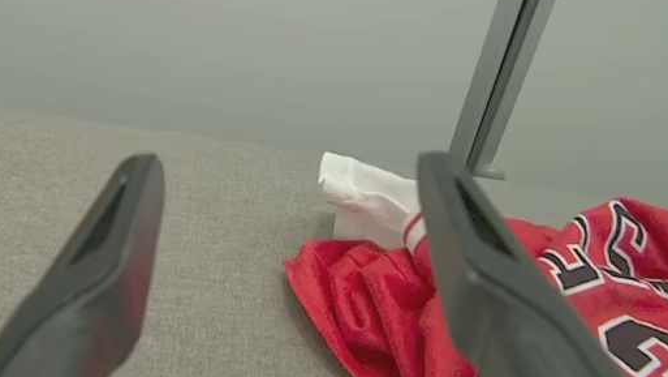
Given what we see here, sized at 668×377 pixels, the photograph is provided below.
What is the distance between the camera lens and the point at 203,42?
2.341 feet

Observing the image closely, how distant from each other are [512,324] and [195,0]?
2.215ft

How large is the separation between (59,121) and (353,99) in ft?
1.267

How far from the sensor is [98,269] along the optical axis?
0.077 metres

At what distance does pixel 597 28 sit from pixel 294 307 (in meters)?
0.607

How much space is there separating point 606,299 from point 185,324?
0.185m

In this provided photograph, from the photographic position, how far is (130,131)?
18.23 inches

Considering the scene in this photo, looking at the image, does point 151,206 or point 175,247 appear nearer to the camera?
point 151,206

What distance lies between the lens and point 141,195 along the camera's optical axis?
3.58 inches

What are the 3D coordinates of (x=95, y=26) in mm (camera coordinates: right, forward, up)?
(-267, 691, 181)

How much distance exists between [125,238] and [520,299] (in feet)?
0.162

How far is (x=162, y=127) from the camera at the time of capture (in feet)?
2.490

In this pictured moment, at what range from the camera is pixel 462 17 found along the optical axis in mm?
730

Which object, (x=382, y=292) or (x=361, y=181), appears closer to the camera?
(x=382, y=292)

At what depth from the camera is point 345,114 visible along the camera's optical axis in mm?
777

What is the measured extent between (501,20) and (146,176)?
0.711 m

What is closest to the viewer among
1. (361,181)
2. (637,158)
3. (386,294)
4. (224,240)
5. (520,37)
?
(386,294)

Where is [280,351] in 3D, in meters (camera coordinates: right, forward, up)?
(-0.024, 0.291, -0.072)

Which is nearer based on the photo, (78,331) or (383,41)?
(78,331)

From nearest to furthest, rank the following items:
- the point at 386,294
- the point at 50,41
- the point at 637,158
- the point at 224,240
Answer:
1. the point at 386,294
2. the point at 224,240
3. the point at 50,41
4. the point at 637,158

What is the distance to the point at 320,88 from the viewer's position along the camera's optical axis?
29.81 inches

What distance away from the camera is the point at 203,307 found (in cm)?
30.6

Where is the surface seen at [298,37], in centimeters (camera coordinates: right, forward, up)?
(-4.0, 72.1, 17.4)
